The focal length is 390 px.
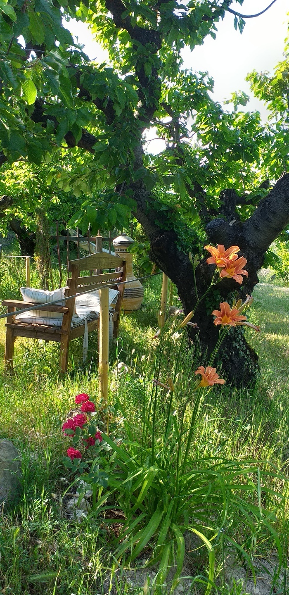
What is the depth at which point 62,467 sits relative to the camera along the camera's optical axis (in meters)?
2.07

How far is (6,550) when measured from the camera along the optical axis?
1.51 m

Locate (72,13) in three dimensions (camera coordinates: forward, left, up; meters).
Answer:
(2.64, 0.49, 1.92)

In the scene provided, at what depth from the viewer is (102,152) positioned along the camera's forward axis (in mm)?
2650

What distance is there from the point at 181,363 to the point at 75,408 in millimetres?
1234

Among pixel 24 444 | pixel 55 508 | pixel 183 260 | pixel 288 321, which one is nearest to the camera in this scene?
pixel 55 508

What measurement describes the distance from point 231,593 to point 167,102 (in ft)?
16.6

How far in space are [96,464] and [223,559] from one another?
0.61 m

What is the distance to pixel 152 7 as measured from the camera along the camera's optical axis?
3.34 metres

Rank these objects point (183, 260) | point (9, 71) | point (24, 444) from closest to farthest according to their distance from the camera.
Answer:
point (9, 71), point (24, 444), point (183, 260)

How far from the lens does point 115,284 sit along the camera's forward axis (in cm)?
304

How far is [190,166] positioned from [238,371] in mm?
1854

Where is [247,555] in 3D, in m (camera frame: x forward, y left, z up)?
(1.38, -0.36, -0.91)

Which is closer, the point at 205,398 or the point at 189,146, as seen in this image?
the point at 205,398

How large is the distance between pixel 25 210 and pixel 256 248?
5800 mm

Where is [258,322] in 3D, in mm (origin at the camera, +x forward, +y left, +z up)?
(6719, -1958, -430)

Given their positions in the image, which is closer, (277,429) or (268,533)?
(268,533)

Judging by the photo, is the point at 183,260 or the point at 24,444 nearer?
the point at 24,444

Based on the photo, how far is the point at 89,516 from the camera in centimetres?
155

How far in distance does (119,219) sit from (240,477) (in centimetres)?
165

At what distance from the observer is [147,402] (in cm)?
243

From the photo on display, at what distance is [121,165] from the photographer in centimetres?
293

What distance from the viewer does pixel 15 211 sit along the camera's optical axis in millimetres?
8094
